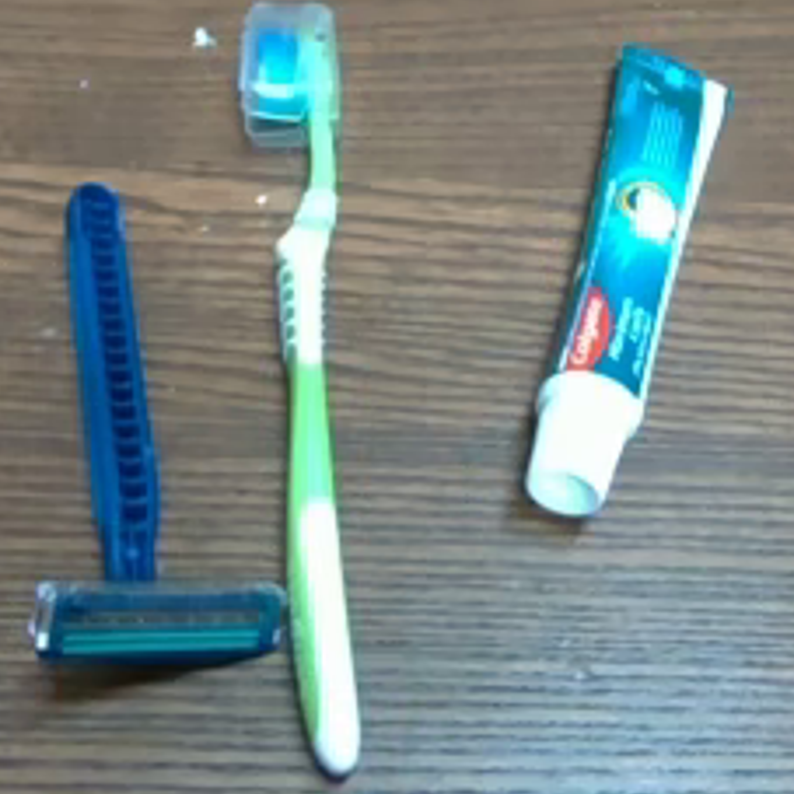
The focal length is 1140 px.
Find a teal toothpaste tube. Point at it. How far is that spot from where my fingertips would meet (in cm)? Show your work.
Where the fingertips would meet: pixel (533, 714), depth ≈ 9.5 cm
Teal toothpaste tube: pixel (666, 113), depth ≈ 29.2 cm
Forward = object depth - fingertip depth = 29.2 - 9.5 = 19.7 cm
Right of the fingertips ≈ 3.2 cm
Down from the fingertips ≈ -8.5 cm
Straight-line distance = √(forward² + right² + down²) = √(19.7² + 3.2² + (-8.5)²) = 21.7 cm
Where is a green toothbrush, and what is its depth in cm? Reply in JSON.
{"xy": [295, 103], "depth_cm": 27.8}
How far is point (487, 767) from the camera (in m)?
0.200
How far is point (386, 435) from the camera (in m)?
0.238
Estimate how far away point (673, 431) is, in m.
0.249
